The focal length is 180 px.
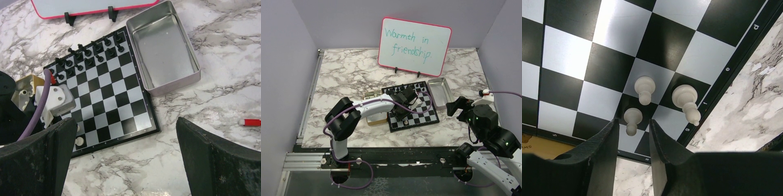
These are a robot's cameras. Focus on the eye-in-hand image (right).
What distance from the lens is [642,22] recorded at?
0.114 m

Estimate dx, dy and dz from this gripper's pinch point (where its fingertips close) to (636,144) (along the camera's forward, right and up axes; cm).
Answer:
(2.4, 0.0, -2.5)

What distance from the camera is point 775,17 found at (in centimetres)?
11.8

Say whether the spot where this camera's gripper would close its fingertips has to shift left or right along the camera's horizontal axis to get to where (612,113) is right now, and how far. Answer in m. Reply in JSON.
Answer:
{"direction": "left", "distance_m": 0.019}

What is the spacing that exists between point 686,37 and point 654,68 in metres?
0.030

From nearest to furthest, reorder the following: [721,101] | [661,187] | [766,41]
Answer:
[661,187] < [766,41] < [721,101]

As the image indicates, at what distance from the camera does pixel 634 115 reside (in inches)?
5.74

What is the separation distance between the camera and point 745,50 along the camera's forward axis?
0.128m

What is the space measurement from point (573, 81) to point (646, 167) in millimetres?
140

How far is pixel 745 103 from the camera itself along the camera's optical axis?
172 millimetres

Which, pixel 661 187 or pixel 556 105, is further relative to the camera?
pixel 556 105

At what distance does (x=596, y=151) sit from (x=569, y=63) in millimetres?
78

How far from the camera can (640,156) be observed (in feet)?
0.593

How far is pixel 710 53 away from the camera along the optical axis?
128 millimetres

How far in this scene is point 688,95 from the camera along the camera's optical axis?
134mm

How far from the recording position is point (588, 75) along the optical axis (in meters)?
0.131

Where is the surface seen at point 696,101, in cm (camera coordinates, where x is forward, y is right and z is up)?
(14.8, 3.6, -0.3)

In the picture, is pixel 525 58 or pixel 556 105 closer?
pixel 525 58

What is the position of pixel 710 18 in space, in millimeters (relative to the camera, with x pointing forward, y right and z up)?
(116, 37, 51)

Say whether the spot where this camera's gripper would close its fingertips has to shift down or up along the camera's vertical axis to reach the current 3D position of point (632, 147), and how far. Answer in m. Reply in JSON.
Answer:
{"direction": "down", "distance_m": 0.029}

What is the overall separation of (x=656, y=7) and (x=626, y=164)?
17.3cm

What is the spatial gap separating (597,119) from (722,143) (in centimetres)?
13.8

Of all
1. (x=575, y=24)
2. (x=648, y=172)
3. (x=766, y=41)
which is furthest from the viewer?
(x=648, y=172)

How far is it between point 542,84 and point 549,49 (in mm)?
31

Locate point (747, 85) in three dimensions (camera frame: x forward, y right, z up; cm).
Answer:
(16.2, 8.4, 1.1)

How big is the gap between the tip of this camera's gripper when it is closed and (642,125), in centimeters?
1.4

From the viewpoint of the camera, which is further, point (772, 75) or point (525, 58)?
point (772, 75)
